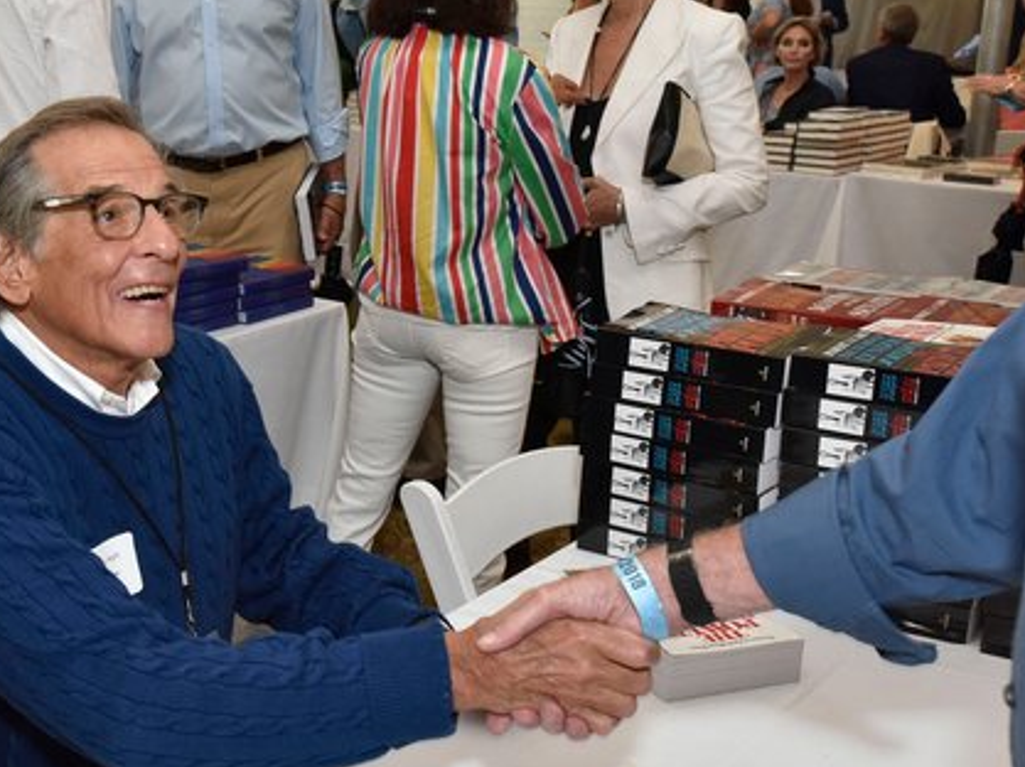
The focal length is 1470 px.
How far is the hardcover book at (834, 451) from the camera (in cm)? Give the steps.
Edges: (781, 432), (870, 449)
Real size ≈ 11.8 cm
Apparent size = √((870 - 781)² + (449 - 432)²) = 91 px
Distance = focal length × real size / apparent size = 1470 × 11.8 / 91 = 190.6 cm
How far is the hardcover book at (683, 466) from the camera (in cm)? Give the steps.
Edges: (608, 451), (778, 478)
Real size ≈ 23.4 cm
Apparent size = √((778 - 608)² + (478 - 451)²) = 172 px
Distance = focal length × real size / apparent size = 1470 × 23.4 / 172 = 200.0 cm
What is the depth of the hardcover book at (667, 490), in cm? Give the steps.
Edges: (582, 483), (770, 501)
Real size ≈ 25.9 cm
Apparent size = √((770 - 582)² + (501 - 483)²) = 189 px
Distance = focal length × real size / apparent size = 1470 × 25.9 / 189 = 201.4 cm
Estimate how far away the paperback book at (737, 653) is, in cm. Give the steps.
Edges: (654, 669), (804, 646)
Real size ≈ 16.9 cm
Apparent size = √((804 - 654)² + (669 - 646)²) = 152 px
Distance = focal length × real size / apparent size = 1470 × 16.9 / 152 = 163.4 cm
